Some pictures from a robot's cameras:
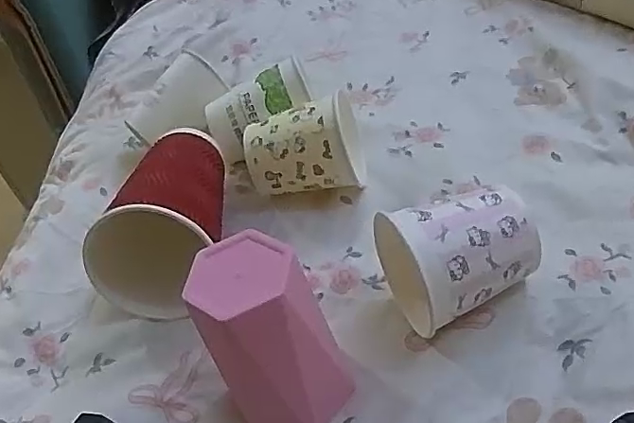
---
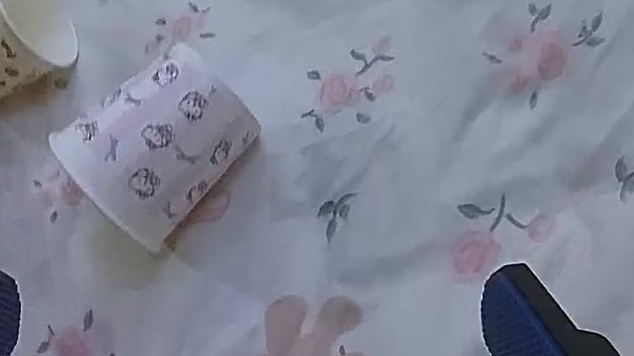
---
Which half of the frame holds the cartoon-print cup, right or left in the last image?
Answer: left
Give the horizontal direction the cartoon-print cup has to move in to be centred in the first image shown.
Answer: left
